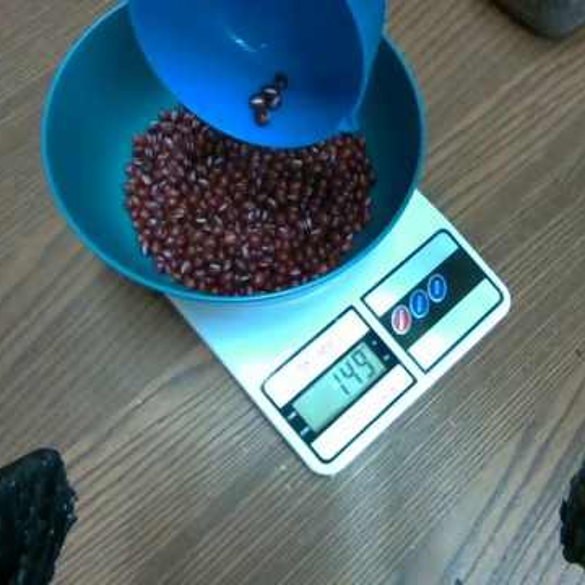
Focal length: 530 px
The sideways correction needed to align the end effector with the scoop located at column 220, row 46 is 43 mm left.
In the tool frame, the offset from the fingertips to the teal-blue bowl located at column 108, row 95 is 110 mm left, 46 mm up and 208 mm forward.
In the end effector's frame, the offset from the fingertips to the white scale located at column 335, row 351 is 4 mm right, 83 mm down and 175 mm forward.
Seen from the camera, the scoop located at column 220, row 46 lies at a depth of 207 mm.
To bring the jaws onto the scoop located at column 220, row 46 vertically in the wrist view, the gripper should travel 69 mm up.
